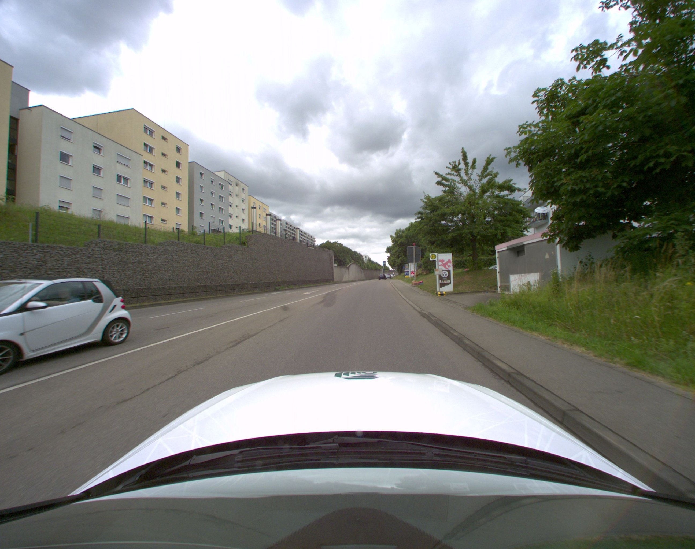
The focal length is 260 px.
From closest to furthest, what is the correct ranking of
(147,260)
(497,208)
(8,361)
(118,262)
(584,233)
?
(8,361), (584,233), (118,262), (147,260), (497,208)

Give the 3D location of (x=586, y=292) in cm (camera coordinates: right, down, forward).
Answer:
(505, 41, 560)

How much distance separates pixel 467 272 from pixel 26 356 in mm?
19826

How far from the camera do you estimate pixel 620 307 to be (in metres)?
4.74

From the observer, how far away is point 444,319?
7541 millimetres

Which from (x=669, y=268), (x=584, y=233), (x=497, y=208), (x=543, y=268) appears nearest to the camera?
(x=669, y=268)

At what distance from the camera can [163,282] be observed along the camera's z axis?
15.8 m

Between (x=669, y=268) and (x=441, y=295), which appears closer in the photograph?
(x=669, y=268)

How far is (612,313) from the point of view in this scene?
190 inches

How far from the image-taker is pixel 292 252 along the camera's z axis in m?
34.7

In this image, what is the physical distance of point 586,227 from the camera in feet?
25.5

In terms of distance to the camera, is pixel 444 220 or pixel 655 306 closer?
pixel 655 306

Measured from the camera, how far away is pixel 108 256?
1304 centimetres

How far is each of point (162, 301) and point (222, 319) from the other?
923cm

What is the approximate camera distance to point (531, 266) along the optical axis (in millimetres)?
11514

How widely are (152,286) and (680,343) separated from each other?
1969 cm

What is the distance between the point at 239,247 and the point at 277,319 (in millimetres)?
17453

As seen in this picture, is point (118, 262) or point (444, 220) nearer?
point (118, 262)

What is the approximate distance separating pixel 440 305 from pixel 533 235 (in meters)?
5.19

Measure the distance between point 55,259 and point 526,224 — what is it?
24105 millimetres

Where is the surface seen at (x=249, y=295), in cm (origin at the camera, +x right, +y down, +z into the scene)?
(-848, 183, 2151)

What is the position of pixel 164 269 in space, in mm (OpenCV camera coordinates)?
(-11505, -199, 15892)

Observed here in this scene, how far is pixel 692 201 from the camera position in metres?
5.00
